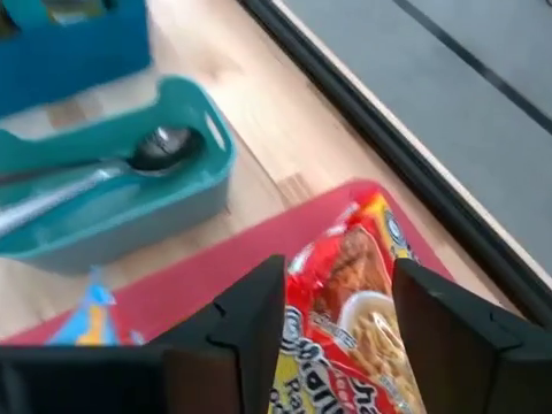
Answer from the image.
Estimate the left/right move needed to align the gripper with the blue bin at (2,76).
24.1 cm left.
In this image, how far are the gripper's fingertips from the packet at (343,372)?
About 4.7 cm.
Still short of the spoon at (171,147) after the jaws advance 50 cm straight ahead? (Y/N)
N.
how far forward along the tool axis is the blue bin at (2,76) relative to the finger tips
About 20.3 cm.
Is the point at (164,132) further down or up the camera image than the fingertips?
Up.
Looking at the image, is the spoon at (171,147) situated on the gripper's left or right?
Left.
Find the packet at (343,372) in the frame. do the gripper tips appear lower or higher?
Higher.
